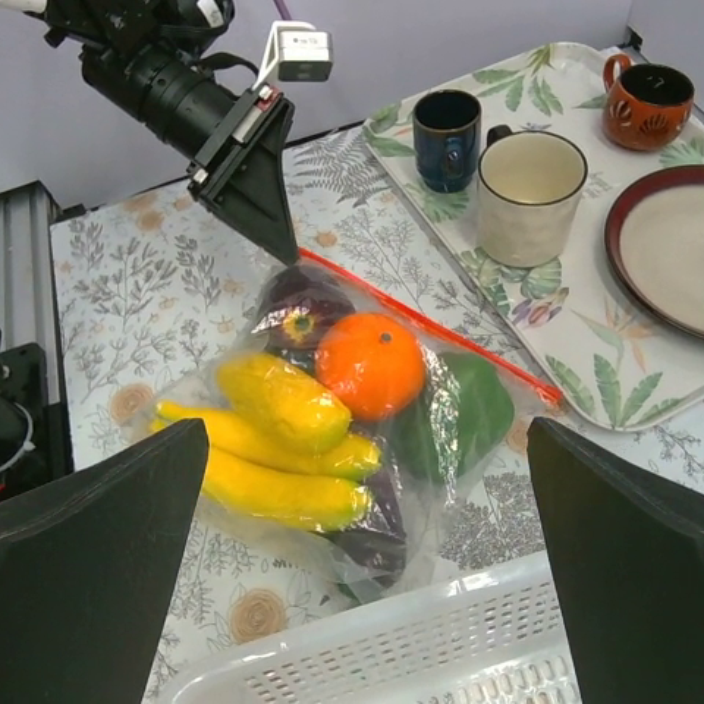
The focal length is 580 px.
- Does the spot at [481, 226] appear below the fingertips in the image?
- No.
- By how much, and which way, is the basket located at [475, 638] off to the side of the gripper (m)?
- For the basket located at [475, 638]: 0.066 meters right.
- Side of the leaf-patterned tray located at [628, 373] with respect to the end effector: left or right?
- right
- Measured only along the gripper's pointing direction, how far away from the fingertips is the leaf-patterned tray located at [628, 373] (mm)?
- Around 213 millimeters to go.
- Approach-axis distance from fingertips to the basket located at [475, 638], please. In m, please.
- 0.013 meters forward.
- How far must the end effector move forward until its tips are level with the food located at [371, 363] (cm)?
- Looks like 15.8 centimeters.
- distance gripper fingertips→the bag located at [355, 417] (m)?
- My estimate: 0.228 meters.
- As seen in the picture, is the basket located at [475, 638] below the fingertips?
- Yes.
